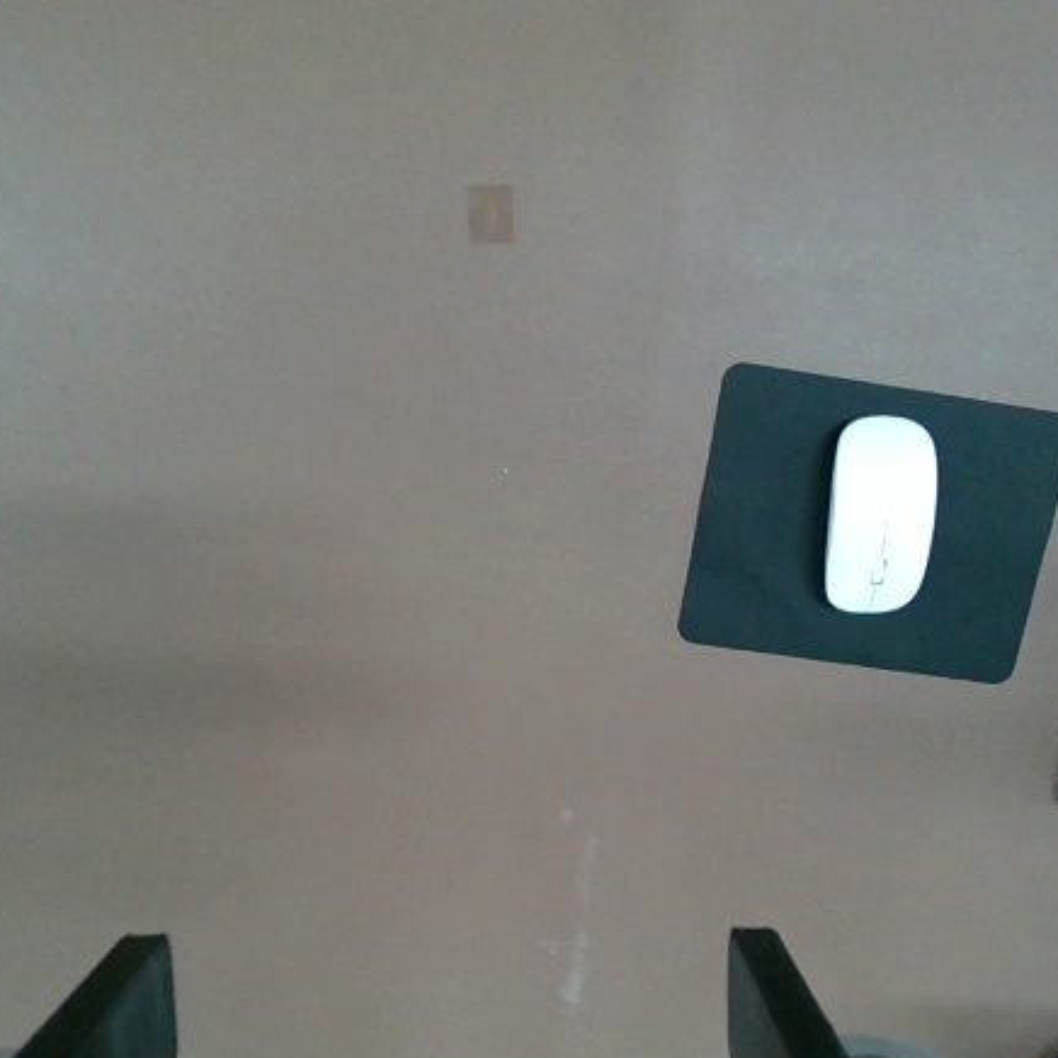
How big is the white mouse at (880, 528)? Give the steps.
Actual size ≈ 11.1 cm
Endpoints: (874, 612), (890, 416)
Apparent size = √((890 - 874)² + (612 - 416)²) = 197 px
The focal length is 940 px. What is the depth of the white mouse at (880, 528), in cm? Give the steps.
Distance from the camera = focal length × actual size / apparent size = 940 × 11.1 / 197 = 53.0 cm
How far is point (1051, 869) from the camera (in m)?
0.597
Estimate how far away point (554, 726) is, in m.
0.568
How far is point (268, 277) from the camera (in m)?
0.509
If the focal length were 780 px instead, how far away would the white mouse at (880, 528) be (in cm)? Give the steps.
Distance from the camera = focal length × actual size / apparent size = 780 × 11.1 / 197 = 43.9 cm
